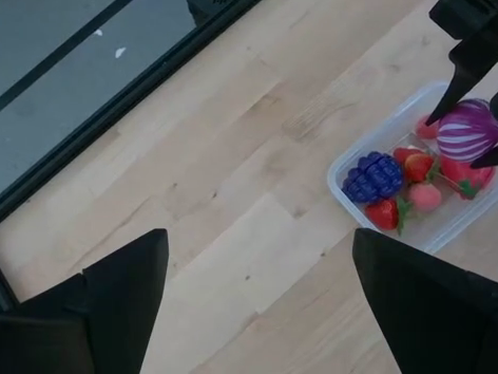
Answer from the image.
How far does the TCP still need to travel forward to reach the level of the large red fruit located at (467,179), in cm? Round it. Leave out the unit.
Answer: 21
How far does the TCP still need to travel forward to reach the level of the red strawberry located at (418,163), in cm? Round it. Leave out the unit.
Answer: 23
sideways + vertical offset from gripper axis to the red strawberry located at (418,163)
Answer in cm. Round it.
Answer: 17 right and 4 down
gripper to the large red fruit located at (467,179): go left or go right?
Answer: right
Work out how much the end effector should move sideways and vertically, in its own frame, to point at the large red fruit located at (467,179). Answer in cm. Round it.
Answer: 21 right and 5 down
